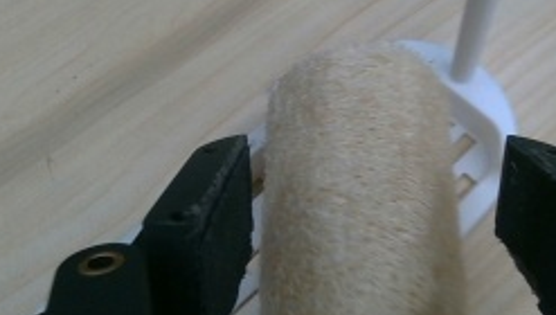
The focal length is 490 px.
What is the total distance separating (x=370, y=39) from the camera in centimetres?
17.8

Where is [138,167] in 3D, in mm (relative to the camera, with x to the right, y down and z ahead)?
(-46, 3, 172)

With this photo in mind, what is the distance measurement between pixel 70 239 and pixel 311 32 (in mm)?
109

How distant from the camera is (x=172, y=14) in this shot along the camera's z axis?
0.645 ft

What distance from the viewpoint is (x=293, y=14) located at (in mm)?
188

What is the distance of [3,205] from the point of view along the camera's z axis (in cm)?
17.4

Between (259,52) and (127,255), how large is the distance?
0.414ft

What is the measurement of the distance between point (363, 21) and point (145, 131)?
0.293 feet

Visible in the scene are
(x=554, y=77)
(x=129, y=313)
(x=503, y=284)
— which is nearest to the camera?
(x=129, y=313)

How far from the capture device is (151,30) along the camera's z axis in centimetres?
19.5

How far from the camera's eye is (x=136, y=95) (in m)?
0.18

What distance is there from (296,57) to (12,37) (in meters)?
0.11

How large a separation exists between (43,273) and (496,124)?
5.76 inches

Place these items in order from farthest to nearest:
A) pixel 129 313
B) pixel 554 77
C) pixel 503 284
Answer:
1. pixel 554 77
2. pixel 503 284
3. pixel 129 313

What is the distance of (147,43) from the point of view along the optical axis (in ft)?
0.63

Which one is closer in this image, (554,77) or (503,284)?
(503,284)

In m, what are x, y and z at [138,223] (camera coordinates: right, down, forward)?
(-0.044, 0.021, 0.163)

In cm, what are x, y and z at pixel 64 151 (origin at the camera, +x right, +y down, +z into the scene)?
(-7.3, -0.2, 17.9)

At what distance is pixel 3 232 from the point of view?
17.0cm

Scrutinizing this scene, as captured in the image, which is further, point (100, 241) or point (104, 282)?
point (100, 241)

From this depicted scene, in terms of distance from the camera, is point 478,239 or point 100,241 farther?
point 100,241

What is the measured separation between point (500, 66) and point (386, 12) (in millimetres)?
47

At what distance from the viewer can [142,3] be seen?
7.93 inches
